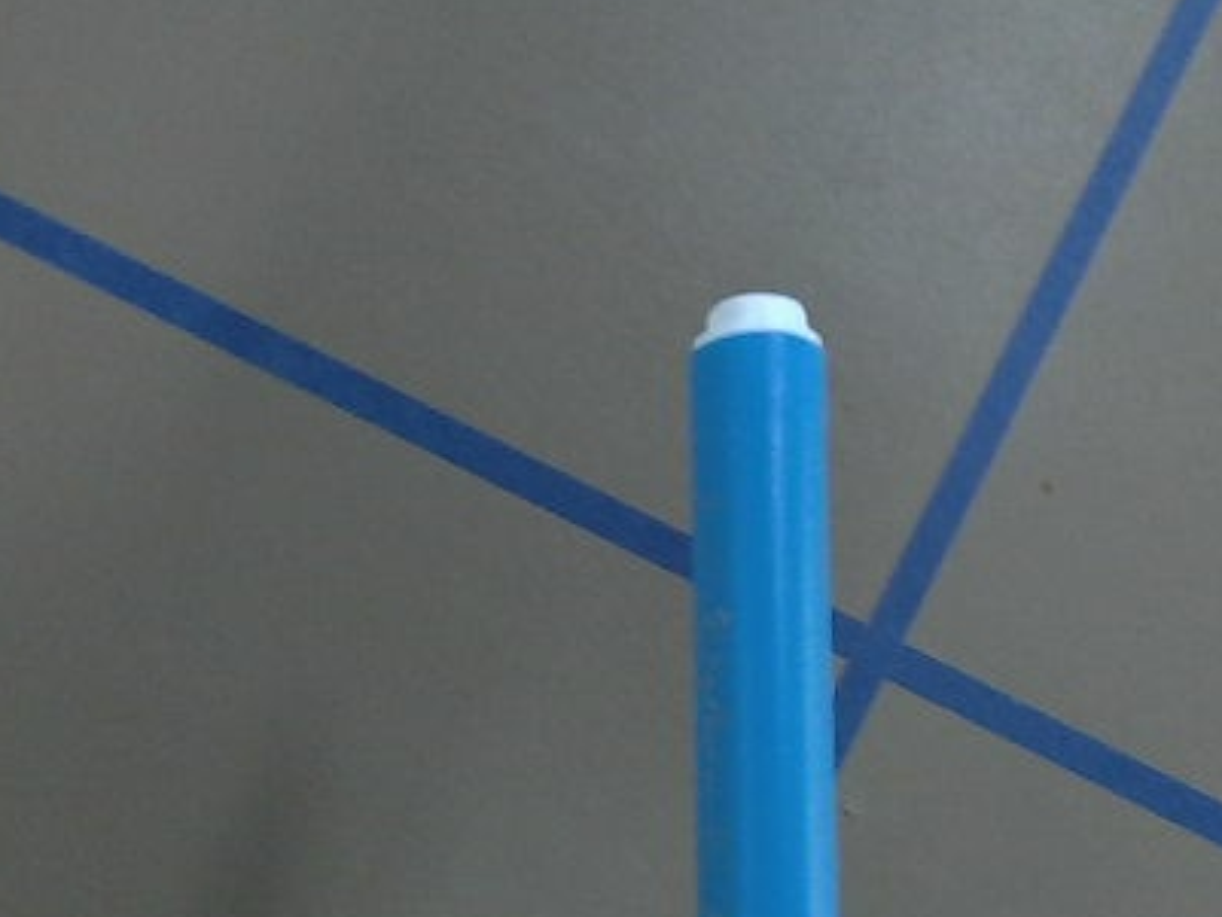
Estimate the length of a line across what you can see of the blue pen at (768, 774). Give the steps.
Actual span ≈ 1.4 cm
Edge pixels: (700, 776), (834, 774)
Span in pixels = √((834 - 700)² + (776 - 774)²) = 134 px
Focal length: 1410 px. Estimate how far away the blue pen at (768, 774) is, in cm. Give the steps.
Depth = focal length × actual span / span in pixels = 1410 × 1.4 / 134 = 14.7 cm
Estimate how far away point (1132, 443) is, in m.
0.363
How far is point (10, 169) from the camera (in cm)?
33.3
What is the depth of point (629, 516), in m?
0.345
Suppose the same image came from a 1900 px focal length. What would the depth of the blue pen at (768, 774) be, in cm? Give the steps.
Depth = focal length × actual span / span in pixels = 1900 × 1.4 / 134 = 19.9 cm
